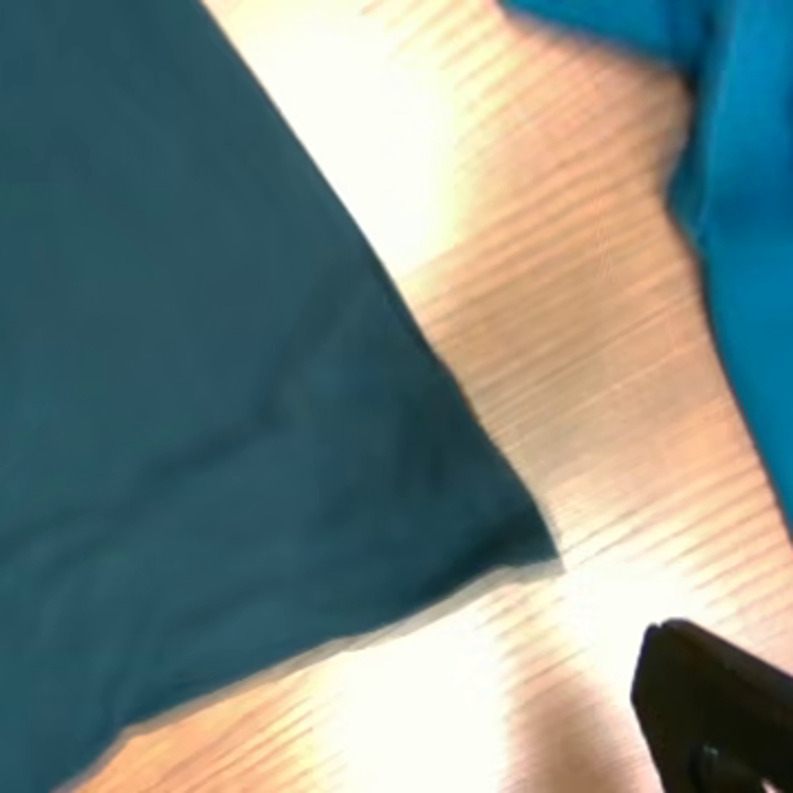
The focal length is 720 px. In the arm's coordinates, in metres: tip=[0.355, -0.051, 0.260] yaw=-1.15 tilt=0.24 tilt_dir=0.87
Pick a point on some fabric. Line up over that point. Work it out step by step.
Fabric: at (36, 395)
Where the gripper would land: (366, 353)
Gap right in the picture: about -0.177 m
Gap up in the picture: about -0.027 m
Picture right, in the arm's axes = (cos(yaw), sin(yaw)) = (cos(-1.15), sin(-1.15)) = (0.408, -0.913)
Picture up, in the arm's axes = (-sin(yaw), cos(yaw)) = (0.913, 0.408)
Move = gap right * picture right + gap up * picture up = -0.177 * (0.408, -0.913) + (-0.027) * (0.913, 0.408) = (-0.097, 0.151) m
New position = tip + move = (0.355, -0.051) + (-0.097, 0.151) = (0.258, 0.100) m
Length of the move = sqrt((-0.097)^2 + 0.151^2) = 0.179 m
Lined up before moving (within 0.02 m)? 0.179 >= 0.02, so no
